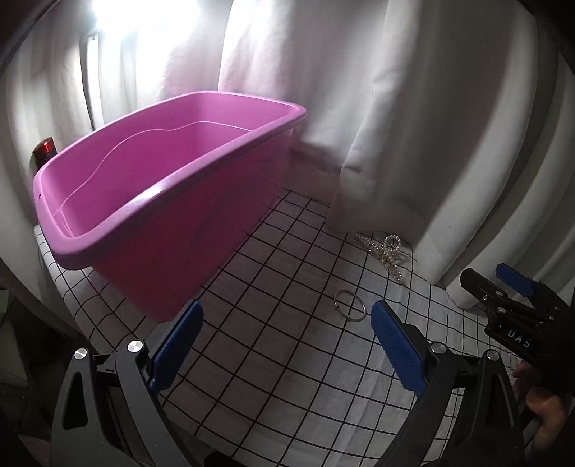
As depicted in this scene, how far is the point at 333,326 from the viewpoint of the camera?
0.895ft

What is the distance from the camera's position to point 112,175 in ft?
0.860

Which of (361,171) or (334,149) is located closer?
(361,171)

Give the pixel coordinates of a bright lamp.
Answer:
[143,17]

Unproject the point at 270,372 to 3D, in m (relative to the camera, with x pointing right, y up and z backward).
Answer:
(-0.021, -0.154, -0.224)

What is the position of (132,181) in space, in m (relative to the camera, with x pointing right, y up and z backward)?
(-0.273, 0.104, -0.307)

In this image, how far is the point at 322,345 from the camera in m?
0.254

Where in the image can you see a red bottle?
[45,149]

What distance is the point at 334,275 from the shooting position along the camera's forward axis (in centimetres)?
32.8

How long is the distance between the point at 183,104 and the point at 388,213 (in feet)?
1.452

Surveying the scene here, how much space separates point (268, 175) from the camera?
0.321 metres

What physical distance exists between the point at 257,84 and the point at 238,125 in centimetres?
8.5

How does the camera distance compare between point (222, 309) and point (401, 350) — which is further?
point (222, 309)

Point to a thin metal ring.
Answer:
(350,309)

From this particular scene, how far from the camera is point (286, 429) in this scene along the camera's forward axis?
0.177 meters

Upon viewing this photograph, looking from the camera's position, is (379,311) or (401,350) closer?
(401,350)

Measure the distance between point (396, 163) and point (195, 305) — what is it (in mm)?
322

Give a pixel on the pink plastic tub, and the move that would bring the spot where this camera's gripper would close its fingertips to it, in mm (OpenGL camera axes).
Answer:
[161, 200], offset (-87, 62, -3)

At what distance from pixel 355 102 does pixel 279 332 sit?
1.221ft

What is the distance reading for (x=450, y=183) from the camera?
0.868ft

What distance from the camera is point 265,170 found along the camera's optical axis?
0.303 m
